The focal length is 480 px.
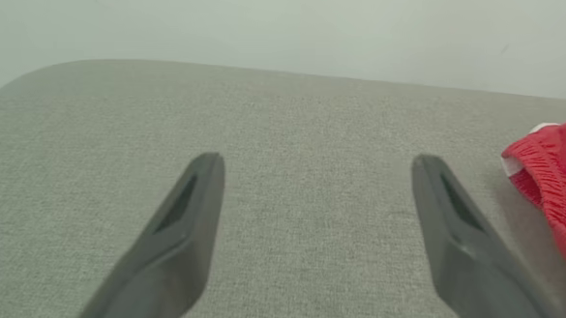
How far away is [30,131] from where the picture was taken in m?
0.371

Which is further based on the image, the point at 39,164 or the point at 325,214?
the point at 39,164

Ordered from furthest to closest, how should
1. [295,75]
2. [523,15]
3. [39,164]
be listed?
1. [523,15]
2. [295,75]
3. [39,164]

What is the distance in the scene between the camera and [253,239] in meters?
0.272

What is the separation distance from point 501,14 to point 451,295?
0.630m

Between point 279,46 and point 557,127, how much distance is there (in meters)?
0.434

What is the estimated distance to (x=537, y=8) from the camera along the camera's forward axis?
60.4 cm

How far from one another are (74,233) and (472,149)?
0.929 ft

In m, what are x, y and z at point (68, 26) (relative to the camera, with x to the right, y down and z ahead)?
(-0.306, -0.189, 0.665)

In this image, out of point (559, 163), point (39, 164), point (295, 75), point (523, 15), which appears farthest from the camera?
point (523, 15)

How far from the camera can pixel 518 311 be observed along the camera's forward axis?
6.9cm

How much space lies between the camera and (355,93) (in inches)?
17.41

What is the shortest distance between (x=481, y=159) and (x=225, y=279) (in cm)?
20.9

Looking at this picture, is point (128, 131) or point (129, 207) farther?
point (128, 131)

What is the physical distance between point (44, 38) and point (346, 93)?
0.483m

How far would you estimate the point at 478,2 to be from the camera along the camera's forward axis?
60.6 cm

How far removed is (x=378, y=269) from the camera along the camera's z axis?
0.842 feet

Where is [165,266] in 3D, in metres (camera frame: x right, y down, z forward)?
(-0.019, 0.018, 0.079)

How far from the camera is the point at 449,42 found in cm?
63.8

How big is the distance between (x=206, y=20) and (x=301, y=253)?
468mm

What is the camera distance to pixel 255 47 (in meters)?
0.662

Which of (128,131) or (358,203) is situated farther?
(128,131)

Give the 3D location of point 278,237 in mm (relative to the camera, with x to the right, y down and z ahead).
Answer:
(-2, 45, 274)
